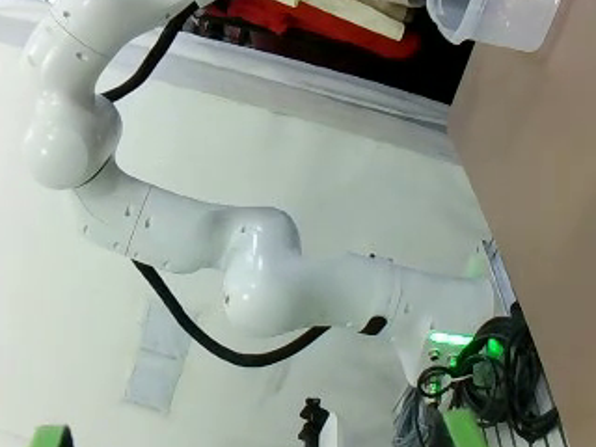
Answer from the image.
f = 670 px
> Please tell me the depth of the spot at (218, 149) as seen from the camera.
203cm
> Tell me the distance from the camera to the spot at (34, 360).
252cm
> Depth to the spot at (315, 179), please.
207cm
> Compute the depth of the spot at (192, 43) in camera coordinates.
219cm
